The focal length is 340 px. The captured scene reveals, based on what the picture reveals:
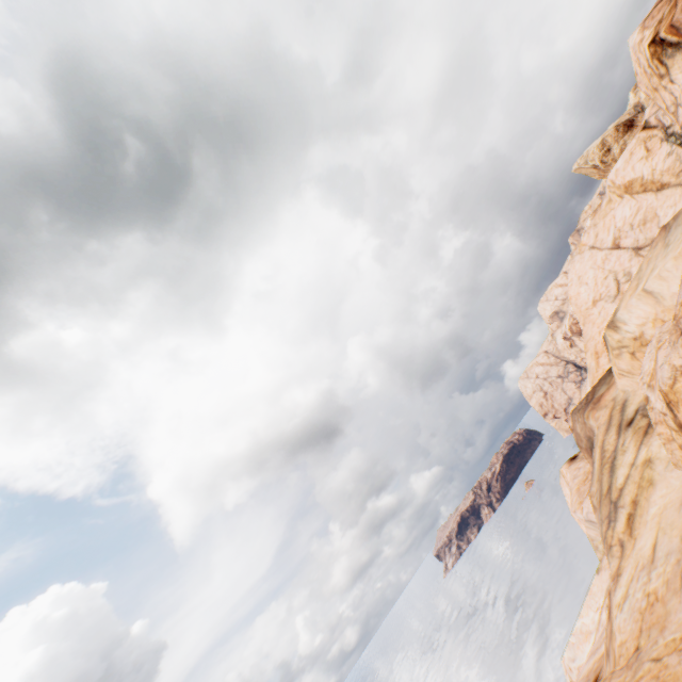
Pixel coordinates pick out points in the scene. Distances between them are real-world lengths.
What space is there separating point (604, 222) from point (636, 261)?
4226 mm

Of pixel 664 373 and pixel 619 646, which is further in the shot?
pixel 664 373

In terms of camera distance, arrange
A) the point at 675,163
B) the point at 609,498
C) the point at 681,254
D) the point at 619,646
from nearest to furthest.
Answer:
the point at 619,646, the point at 681,254, the point at 609,498, the point at 675,163

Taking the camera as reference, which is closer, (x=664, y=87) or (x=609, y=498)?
(x=609, y=498)

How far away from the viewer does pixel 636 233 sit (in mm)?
19062

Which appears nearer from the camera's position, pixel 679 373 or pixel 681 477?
pixel 679 373

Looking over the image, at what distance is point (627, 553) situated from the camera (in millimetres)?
8406

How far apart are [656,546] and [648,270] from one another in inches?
270

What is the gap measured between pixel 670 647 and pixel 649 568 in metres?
2.63

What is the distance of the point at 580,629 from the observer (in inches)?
649

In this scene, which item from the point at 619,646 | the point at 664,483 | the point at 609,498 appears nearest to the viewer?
the point at 619,646

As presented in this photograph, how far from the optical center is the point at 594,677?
8836 mm

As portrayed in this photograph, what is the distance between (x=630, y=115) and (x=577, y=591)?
100580 millimetres

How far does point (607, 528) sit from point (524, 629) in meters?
85.2

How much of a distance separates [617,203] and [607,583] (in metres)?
20.5

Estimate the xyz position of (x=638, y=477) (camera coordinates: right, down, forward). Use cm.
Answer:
(809, 372, 927)

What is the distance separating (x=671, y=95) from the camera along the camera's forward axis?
11.4m

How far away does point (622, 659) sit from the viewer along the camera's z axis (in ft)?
19.7

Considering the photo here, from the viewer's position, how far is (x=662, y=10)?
10641 millimetres

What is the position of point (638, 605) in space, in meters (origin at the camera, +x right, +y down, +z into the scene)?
(5.67, 5.04, 6.49)

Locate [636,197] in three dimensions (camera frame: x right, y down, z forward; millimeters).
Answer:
(16084, -7795, 18547)

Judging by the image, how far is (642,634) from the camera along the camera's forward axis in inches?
231

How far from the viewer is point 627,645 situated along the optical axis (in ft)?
20.1
